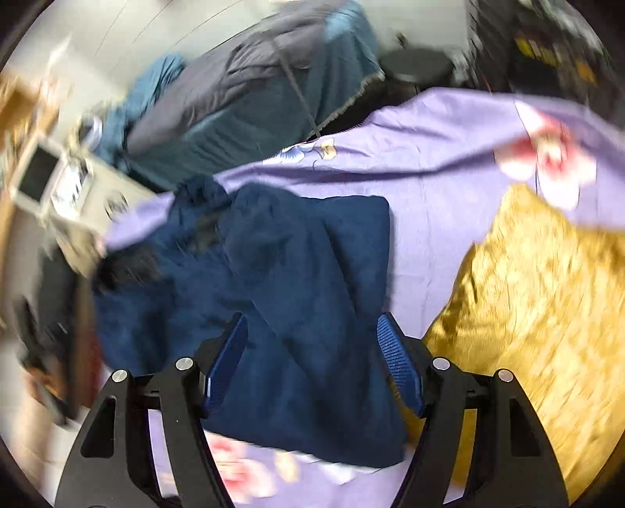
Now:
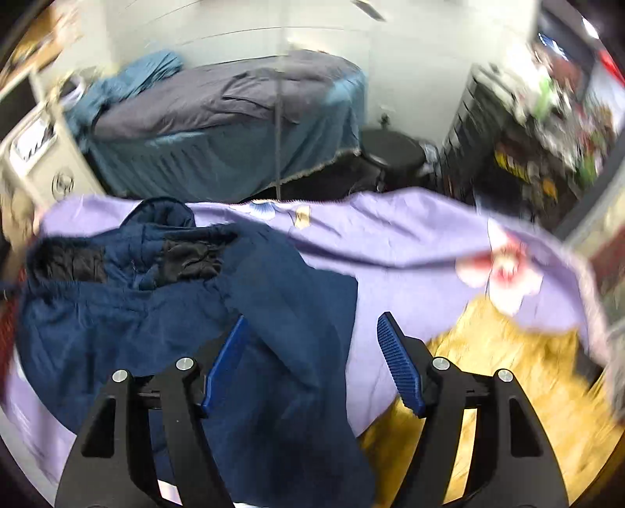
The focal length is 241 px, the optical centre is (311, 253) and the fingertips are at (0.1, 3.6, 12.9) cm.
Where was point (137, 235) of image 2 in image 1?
[176, 221]
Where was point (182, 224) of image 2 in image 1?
[212, 197]
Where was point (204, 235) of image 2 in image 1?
[225, 202]
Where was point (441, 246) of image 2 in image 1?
[473, 141]
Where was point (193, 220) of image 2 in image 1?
[221, 189]
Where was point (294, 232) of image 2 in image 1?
[320, 165]
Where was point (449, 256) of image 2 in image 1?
[484, 150]
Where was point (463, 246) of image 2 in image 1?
[497, 136]
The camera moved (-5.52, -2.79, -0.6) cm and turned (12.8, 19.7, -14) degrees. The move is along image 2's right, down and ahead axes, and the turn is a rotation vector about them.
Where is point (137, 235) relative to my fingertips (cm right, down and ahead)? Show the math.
Match in image 1: (176, 221)
Lens distortion: too large to triangulate
Depth by eye ≈ 24.7 cm
Right of the camera ≈ -22.1 cm
Down from the camera ≈ -2.4 cm
From the fingertips = (right, down, depth) − fingertips = (-22.1, -2.4, 24.7) − (0.1, 3.6, 12.9) = (-22.2, -6.0, 11.8) cm
If I closed now, would that point be between the fingertips? no
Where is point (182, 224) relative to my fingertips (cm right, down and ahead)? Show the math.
Match in image 1: (212, 197)
Lens distortion: too large to triangulate
Depth by eye ≈ 29.2 cm
Right of the camera ≈ -17.5 cm
Down from the camera ≈ -3.9 cm
From the fingertips = (right, down, depth) − fingertips = (-17.5, -3.9, 29.2) − (0.1, 3.6, 12.9) = (-17.6, -7.5, 16.3) cm
If I closed now, would that point be between the fingertips? no
